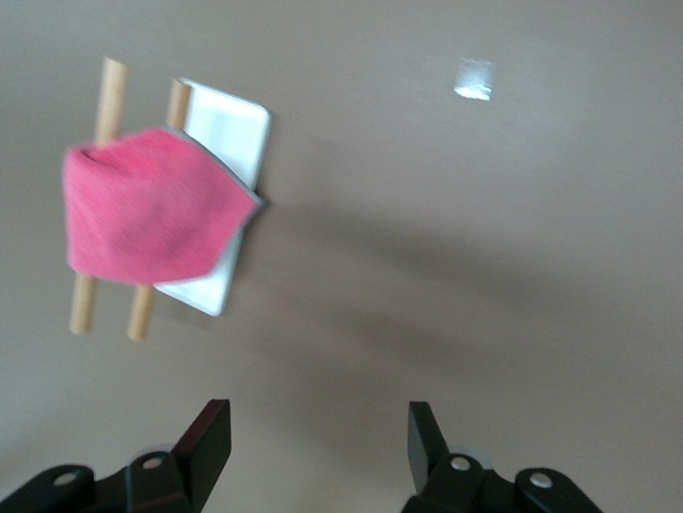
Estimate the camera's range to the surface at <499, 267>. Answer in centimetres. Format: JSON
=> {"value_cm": 38.3}
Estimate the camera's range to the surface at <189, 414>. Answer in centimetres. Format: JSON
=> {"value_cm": 52.5}
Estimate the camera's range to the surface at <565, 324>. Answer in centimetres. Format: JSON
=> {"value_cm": 37.8}
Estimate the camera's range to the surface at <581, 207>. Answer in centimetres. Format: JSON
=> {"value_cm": 35.4}
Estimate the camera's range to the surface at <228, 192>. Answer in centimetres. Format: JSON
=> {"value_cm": 37.6}
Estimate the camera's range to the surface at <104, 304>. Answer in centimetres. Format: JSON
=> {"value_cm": 52.7}
